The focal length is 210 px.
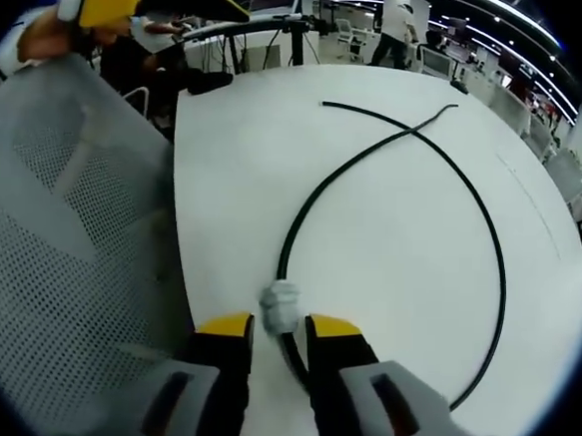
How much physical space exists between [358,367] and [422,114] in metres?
0.432

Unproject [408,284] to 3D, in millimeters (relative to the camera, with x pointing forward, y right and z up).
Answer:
(138, 91, -51)

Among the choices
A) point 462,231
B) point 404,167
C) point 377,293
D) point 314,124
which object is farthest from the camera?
point 314,124

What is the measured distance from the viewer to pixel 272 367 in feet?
0.351

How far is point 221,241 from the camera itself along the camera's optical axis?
6.27 inches

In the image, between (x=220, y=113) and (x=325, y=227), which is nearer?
(x=325, y=227)

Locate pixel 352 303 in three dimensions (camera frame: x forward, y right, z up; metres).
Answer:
(0.132, 0.043, -0.059)

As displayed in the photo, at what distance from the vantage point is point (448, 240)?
16.0cm

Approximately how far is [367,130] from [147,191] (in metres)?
0.282

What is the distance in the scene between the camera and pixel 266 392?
0.317ft

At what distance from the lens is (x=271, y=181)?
0.648 ft

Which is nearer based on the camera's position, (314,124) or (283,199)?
(283,199)

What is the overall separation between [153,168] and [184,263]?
0.138 m

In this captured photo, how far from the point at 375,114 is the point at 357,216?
8.26 inches

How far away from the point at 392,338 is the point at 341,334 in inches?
2.50

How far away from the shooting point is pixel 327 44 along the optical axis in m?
3.330

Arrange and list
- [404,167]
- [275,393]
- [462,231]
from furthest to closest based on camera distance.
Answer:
[404,167] → [462,231] → [275,393]

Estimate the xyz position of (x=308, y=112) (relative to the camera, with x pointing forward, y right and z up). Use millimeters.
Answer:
(283, 27, 156)

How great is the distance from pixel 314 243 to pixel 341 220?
32 millimetres

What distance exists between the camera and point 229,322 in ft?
0.296

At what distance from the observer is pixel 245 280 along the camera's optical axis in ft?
0.464

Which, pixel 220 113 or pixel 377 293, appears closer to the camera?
pixel 377 293

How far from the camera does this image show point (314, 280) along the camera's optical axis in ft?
0.467
